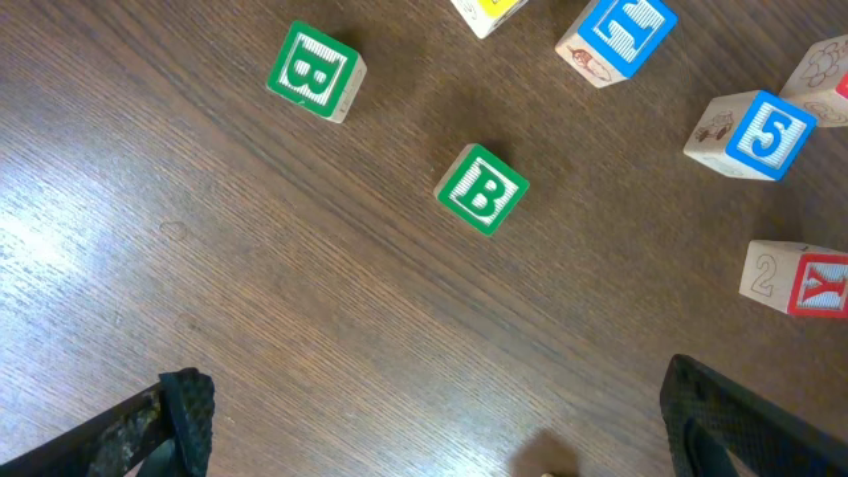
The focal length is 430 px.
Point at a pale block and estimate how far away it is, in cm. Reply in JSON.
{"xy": [796, 272], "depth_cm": 19.8}
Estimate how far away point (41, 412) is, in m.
0.241
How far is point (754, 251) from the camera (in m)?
0.223
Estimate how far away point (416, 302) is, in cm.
23.0
